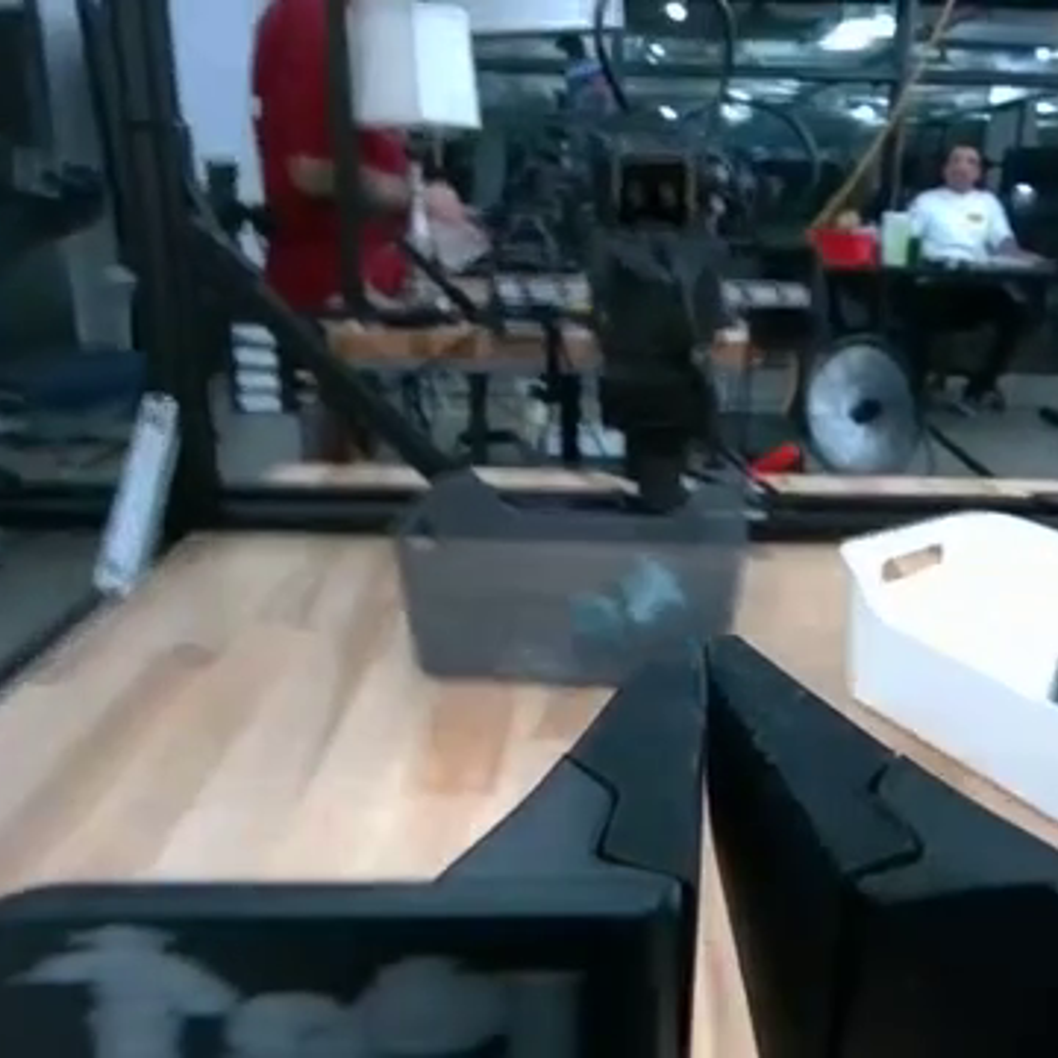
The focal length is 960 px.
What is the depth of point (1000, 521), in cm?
57.3
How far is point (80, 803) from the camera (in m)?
0.420
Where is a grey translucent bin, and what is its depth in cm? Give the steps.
Location: (553, 592)
Edge pixels: (402, 574), (736, 589)
Apparent size = √((736 − 402)² + (589 − 574)²) = 334 px
Real size ≈ 18.1 cm
Distance = focal length × real size / apparent size = 960 × 18.1 / 334 = 52.0 cm
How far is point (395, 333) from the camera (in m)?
1.725
